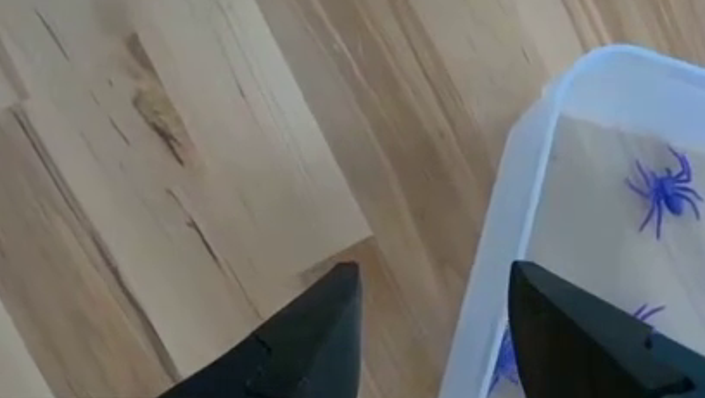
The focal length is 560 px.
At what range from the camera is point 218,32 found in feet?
0.689

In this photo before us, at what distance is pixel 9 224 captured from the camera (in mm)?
213

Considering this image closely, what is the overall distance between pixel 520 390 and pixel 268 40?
0.164 m

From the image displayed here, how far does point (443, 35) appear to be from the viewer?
0.691 ft

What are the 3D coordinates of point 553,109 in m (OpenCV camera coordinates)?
(0.054, -0.024, 0.145)

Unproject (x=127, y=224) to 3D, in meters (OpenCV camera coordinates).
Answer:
(-0.083, 0.009, 0.213)

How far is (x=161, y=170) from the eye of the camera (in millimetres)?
212

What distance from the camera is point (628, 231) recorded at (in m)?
0.212

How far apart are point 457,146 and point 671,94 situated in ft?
0.248

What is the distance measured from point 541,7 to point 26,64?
0.634 feet

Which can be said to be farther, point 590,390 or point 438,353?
point 438,353

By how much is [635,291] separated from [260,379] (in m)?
0.194

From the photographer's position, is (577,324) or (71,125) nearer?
(577,324)

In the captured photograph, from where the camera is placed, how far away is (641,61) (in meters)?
0.147

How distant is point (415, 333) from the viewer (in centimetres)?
21.6

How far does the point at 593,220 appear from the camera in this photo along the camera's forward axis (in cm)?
21.2

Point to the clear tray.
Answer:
(588,92)
